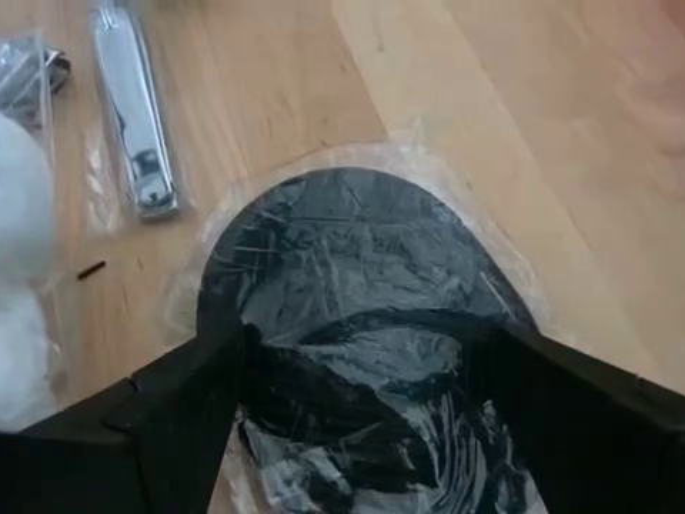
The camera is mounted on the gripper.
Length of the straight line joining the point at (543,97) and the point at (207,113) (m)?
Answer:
About 0.12 m.
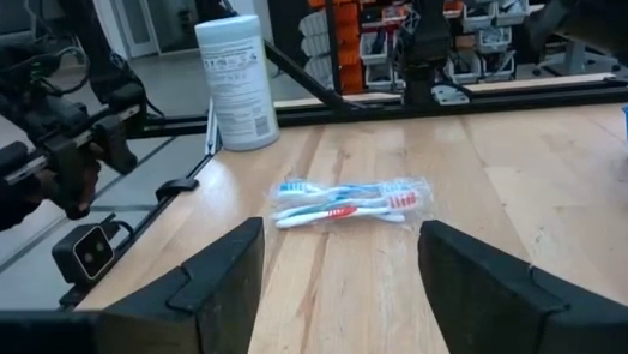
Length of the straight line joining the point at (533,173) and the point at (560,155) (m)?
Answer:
About 0.06 m.
